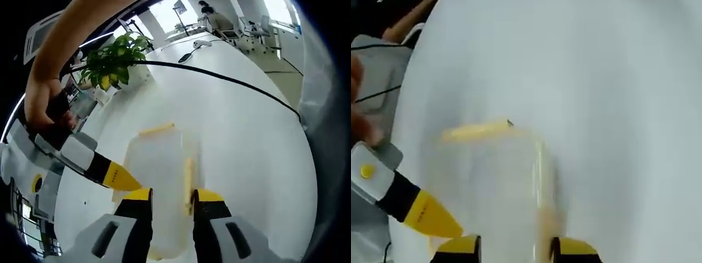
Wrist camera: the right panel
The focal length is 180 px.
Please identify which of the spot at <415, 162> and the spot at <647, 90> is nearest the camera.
The spot at <647, 90>.
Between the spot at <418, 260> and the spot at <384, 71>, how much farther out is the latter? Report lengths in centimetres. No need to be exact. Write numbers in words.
Eight centimetres.
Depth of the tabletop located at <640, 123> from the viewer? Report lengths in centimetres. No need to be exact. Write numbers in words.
Seventeen centimetres.
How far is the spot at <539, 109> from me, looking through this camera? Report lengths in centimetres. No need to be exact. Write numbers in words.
Twenty-one centimetres.
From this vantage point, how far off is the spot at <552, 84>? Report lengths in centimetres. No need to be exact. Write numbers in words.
Twenty-one centimetres.
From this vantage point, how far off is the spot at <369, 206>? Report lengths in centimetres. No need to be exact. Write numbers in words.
Twenty-three centimetres.
